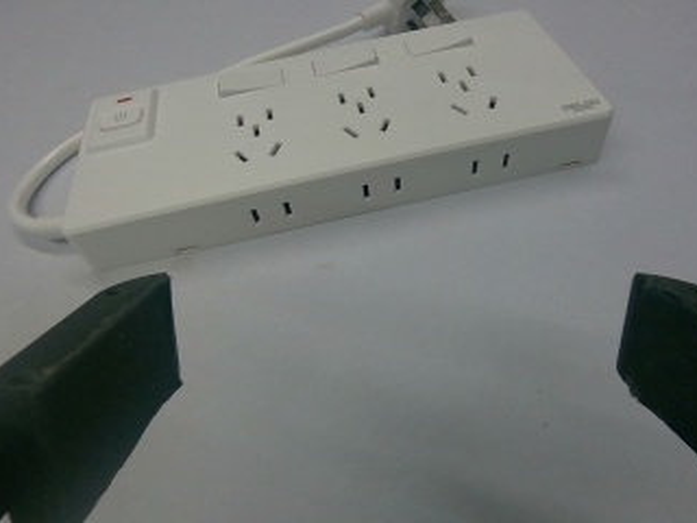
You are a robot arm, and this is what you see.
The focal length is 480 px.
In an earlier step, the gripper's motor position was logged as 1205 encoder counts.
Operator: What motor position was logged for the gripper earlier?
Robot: 1205 encoder counts
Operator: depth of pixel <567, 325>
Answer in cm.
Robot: 15.4 cm
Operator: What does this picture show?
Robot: A white power strip with its cable and plug lies on a plain pale surface, with two dark gripper fingers in the foreground.
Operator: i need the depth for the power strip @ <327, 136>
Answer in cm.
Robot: 18.7 cm
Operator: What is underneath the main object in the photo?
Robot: It is resting on a plain, pale surface.
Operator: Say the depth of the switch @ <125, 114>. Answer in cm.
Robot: 20.9 cm
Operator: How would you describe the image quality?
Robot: The image is somewhat soft and dim, with muted colours.
